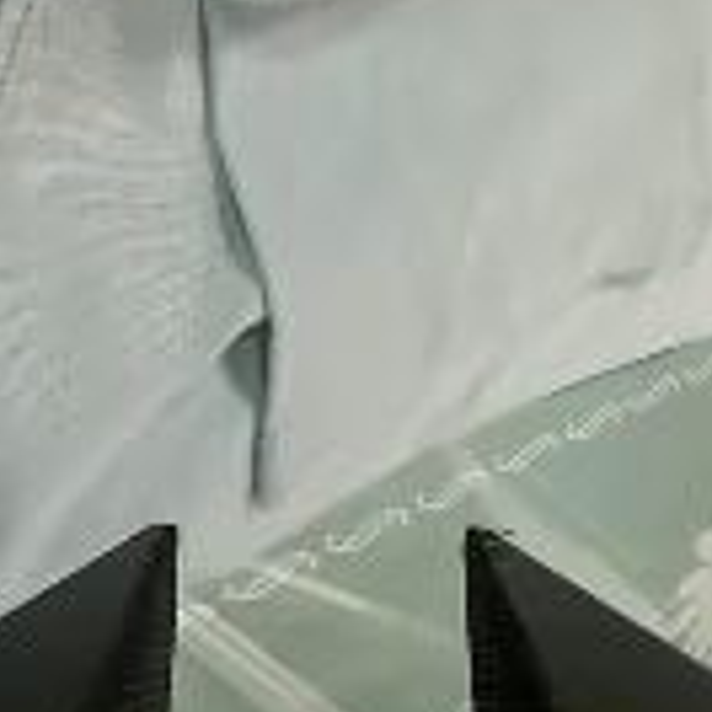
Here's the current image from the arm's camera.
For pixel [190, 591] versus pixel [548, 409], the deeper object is pixel [548, 409].
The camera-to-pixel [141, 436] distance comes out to 26.5 cm.
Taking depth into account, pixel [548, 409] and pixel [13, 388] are 19.2 cm apart.
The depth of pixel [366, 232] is 28.7 cm.
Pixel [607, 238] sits 36.8 cm from the camera.
